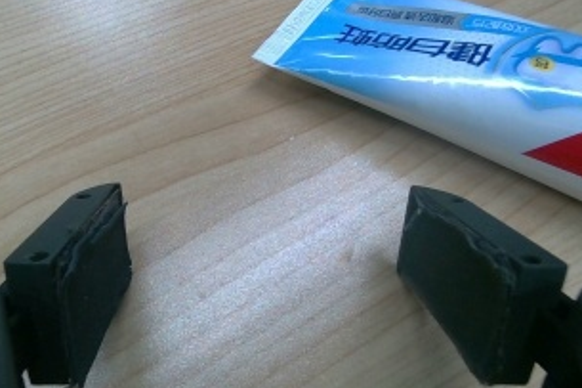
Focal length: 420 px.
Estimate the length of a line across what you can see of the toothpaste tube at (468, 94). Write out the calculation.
Physical size ≈ 4.0 cm
Endpoints: (449, 139), (503, 14)
Size in pixels = sqrt((503 - 449)^2 + (139 - 14)^2) = 136 px
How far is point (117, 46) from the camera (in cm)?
13.9
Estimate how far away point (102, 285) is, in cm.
8.0
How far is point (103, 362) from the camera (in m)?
0.097
